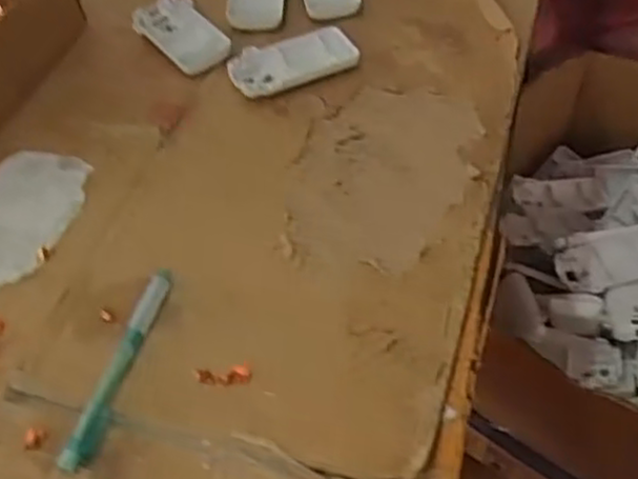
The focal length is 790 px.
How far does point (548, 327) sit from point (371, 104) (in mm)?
259

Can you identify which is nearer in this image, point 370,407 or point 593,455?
point 370,407

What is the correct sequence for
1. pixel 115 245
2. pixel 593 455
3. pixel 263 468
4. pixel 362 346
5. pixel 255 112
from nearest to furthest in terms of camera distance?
pixel 263 468 < pixel 362 346 < pixel 115 245 < pixel 255 112 < pixel 593 455

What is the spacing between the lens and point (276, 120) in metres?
0.560

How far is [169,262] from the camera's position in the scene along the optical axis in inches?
19.05

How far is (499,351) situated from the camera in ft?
1.948

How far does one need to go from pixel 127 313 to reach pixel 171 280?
0.105 feet

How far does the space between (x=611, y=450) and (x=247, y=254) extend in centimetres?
33.9

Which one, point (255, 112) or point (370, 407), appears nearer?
point (370, 407)

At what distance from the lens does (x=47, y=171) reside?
551mm

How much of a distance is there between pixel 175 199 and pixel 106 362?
12.4cm

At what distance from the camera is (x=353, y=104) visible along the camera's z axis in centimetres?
56.4

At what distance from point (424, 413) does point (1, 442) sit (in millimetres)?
224

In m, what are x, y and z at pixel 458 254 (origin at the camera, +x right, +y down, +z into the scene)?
(0.084, 0.009, 0.474)

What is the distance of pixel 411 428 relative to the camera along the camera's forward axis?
0.403 meters

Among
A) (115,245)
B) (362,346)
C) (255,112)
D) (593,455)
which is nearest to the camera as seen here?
(362,346)

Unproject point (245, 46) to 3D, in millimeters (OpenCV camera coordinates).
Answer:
(-57, -149, 611)

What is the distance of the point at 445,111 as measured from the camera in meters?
0.556

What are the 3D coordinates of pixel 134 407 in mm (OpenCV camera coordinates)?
(-100, 91, 423)

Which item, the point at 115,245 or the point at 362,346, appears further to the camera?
the point at 115,245

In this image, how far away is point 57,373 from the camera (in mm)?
443

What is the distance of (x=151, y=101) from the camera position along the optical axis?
58.3cm

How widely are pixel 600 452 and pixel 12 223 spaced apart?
476 mm
